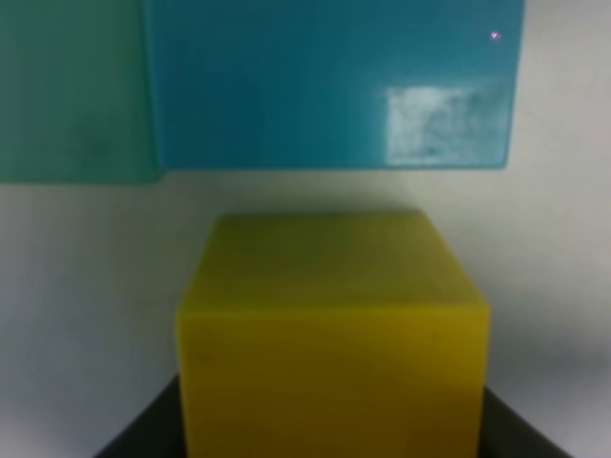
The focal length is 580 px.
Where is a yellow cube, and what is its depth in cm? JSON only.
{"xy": [329, 329], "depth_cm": 7.5}
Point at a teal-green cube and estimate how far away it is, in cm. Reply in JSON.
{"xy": [77, 91], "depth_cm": 6.3}
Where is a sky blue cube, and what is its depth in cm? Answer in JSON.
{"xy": [329, 80], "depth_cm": 6.2}
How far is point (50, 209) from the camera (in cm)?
10.8
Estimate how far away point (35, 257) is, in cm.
11.1
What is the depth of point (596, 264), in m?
0.116
